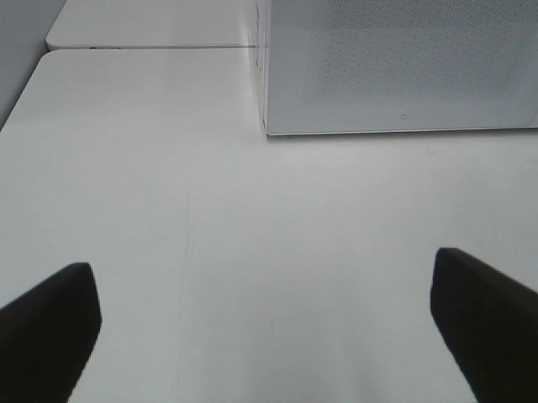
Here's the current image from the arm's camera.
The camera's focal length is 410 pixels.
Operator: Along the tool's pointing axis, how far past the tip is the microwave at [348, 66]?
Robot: 37.5 centimetres.
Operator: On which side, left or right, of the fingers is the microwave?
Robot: Right.
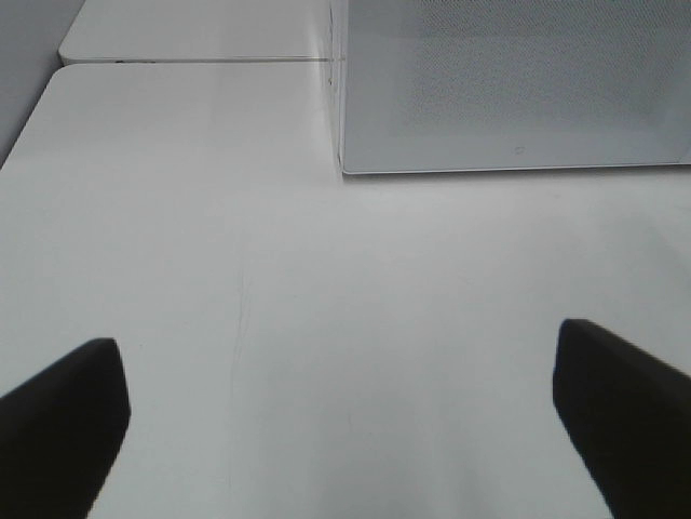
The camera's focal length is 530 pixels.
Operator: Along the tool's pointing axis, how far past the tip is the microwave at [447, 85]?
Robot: 37.4 centimetres.
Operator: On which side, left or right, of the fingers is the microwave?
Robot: Right.
